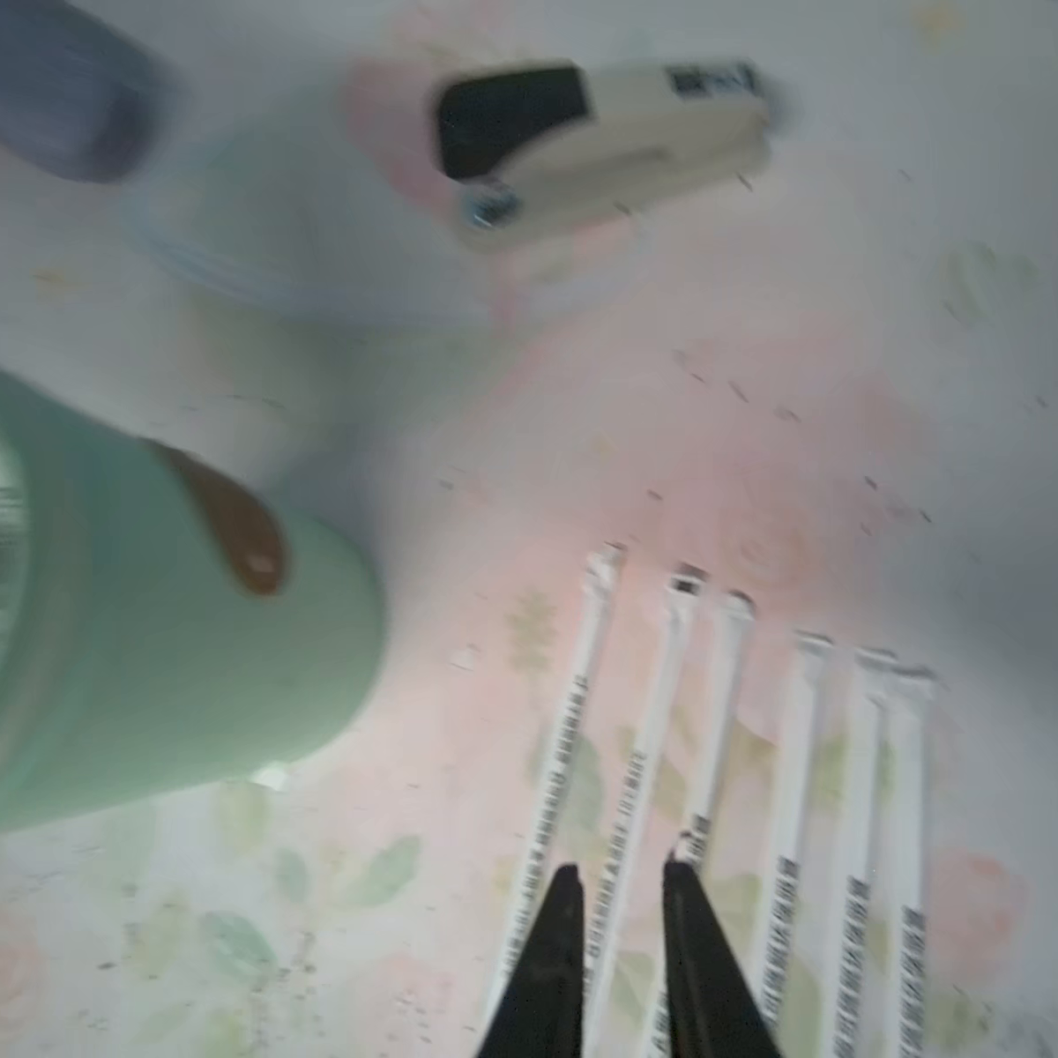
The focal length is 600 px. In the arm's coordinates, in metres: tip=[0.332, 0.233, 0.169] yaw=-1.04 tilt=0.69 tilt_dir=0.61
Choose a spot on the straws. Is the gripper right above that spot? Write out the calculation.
Straws: pixel (661, 697)
Where the gripper would land: (637, 769)
Offset right in the picture ≈ 0.010 m
Offset up in the picture ≈ 0.027 m
Picture right, in the arm's axes = (cos(yaw), sin(yaw)) = (cos(-1.04), sin(-1.04)) = (0.506, -0.862)
Picture up, in the arm's axes = (-sin(yaw), cos(yaw)) = (0.862, 0.506)
Move = offset right × picture right + offset up × picture up = 0.010 × (0.506, -0.862) + 0.027 × (0.862, 0.506) = (0.028, 0.005) m
Target = tip + move = (0.332, 0.233) + (0.028, 0.005) = (0.360, 0.238) m
Distance to move = √(0.028² + 0.005²) = 0.028 m
Lined up (within 0.02 m)? 0.028 ≥ 0.02, so no
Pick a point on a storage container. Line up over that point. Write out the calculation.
Storage container: pixel (138, 642)
Where the gripper would land: (637, 769)
Offset right in the picture ≈ -0.114 m
Offset up in the picture ≈ 0.039 m
Picture right, in the arm's axes = (cos(yaw), sin(yaw)) = (cos(-1.04), sin(-1.04)) = (0.506, -0.862)
Picture up, in the arm's axes = (-sin(yaw), cos(yaw)) = (0.862, 0.506)
Move = offset right × picture right + offset up × picture up = -0.114 × (0.506, -0.862) + 0.039 × (0.862, 0.506) = (-0.024, 0.118) m
Target = tip + move = (0.332, 0.233) + (-0.024, 0.118) = (0.308, 0.351) m
Distance to move = √((-0.024)² + 0.118²) = 0.120 m
Lined up before the move (within 0.02 m)? 0.120 ≥ 0.02, so no
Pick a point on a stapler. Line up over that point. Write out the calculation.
Stapler: pixel (606, 137)
Where the gripper would land: (637, 769)
Offset right in the picture ≈ -0.011 m
Offset up in the picture ≈ 0.250 m
Picture right, in the arm's axes = (cos(yaw), sin(yaw)) = (cos(-1.04), sin(-1.04)) = (0.506, -0.862)
Picture up, in the arm's axes = (-sin(yaw), cos(yaw)) = (0.862, 0.506)
Move = offset right × picture right + offset up × picture up = -0.011 × (0.506, -0.862) + 0.250 × (0.862, 0.506) = (0.210, 0.136) m
Target = tip + move = (0.332, 0.233) + (0.210, 0.136) = (0.542, 0.369) m
Distance to move = √(0.210² + 0.136²) = 0.250 m
Lined up before the move (within 0.02 m)? 0.250 ≥ 0.02, so no
